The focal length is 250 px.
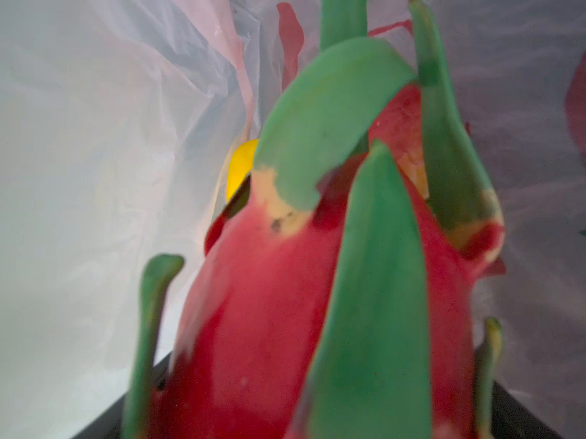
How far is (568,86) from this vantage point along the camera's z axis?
0.085 metres

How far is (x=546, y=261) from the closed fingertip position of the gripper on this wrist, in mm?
114

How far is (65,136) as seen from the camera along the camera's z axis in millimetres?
312

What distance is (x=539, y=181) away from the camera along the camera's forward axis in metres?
0.098

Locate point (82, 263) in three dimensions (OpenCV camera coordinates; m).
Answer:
(-0.259, 0.051, 0.328)

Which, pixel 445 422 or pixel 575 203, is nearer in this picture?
pixel 445 422

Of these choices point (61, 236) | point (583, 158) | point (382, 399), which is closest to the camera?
point (382, 399)

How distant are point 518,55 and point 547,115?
0.027m

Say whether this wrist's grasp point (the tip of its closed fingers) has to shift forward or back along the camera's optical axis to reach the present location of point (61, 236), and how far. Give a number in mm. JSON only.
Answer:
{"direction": "forward", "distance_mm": 222}

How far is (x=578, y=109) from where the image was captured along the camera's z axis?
0.084 metres

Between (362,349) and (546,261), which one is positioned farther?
(546,261)

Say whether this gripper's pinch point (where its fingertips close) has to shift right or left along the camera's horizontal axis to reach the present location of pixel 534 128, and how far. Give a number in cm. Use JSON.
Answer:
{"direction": "right", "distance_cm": 9.5}

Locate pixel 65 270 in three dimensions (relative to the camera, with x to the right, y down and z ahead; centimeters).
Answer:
(-27.4, 5.7, 32.2)

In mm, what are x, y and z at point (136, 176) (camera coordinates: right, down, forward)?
(-202, -53, 336)

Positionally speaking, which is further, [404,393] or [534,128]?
[534,128]

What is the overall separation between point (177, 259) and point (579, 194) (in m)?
0.148

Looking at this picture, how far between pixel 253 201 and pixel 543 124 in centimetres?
12.0

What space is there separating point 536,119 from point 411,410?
11.6 centimetres

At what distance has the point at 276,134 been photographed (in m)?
0.069

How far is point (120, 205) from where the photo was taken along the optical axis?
13.22 inches

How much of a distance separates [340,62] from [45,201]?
382 mm

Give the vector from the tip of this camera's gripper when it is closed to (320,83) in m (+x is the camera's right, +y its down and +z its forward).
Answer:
(0.002, -0.084, -0.027)

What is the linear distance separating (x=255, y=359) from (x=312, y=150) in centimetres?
5.1

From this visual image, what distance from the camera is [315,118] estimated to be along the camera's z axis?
2.64 inches

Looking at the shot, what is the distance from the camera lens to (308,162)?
0.067 m

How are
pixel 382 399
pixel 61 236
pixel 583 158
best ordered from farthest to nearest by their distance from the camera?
pixel 61 236, pixel 583 158, pixel 382 399

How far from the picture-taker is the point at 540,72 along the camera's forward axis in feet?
0.298
